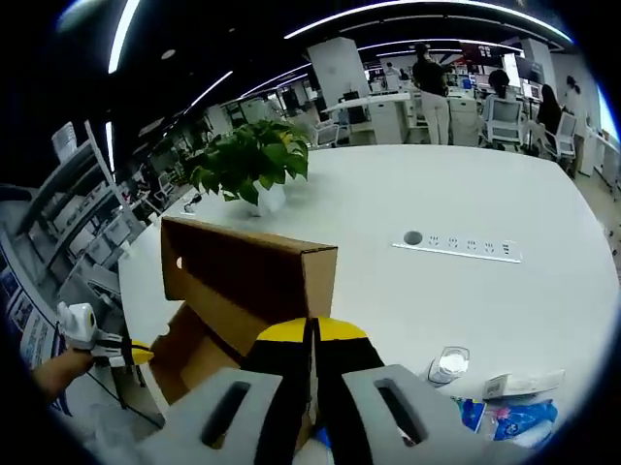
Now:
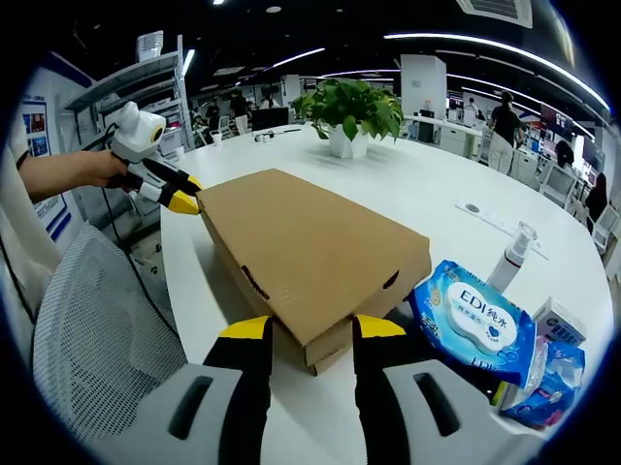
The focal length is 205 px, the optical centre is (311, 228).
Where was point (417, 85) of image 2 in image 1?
[332, 71]
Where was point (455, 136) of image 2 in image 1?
[384, 108]
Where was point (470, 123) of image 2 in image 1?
[395, 87]
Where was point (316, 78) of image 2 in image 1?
[237, 101]
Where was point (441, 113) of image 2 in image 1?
[365, 90]
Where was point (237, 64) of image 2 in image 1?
[156, 118]
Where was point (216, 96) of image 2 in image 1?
[150, 154]
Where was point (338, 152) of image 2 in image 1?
[255, 211]
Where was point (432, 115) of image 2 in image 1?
[356, 95]
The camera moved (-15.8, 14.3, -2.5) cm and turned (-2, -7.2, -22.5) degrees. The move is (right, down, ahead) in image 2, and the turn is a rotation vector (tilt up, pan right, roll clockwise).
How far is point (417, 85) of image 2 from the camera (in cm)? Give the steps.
In image 1: (332, 71)
Lens distortion: too large to triangulate
Depth ≈ 379.6 cm
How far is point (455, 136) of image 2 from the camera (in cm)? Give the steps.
In image 1: (384, 108)
Lens distortion: too large to triangulate
Depth ≈ 216.7 cm
